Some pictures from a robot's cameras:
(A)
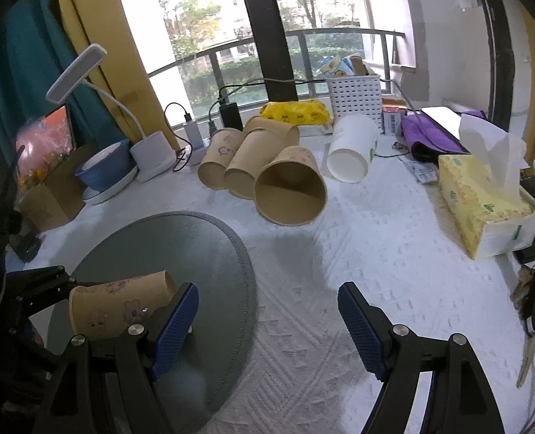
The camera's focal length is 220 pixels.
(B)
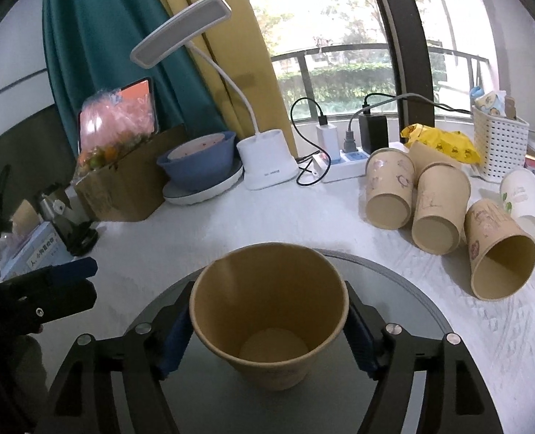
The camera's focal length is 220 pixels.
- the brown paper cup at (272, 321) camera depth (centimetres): 14.3
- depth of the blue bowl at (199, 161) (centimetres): 36.1
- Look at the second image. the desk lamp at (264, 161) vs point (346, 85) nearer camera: desk lamp at (264, 161)
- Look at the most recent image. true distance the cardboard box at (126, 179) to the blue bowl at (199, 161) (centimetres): 14.8
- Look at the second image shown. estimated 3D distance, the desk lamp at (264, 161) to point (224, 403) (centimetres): 37.2
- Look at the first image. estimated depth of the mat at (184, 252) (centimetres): 23.8
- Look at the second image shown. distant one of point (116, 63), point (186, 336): point (116, 63)
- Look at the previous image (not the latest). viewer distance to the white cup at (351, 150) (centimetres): 23.3
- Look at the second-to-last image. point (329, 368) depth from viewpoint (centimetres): 12.0
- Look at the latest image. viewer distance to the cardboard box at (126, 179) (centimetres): 35.4
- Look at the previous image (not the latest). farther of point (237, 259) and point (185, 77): point (185, 77)
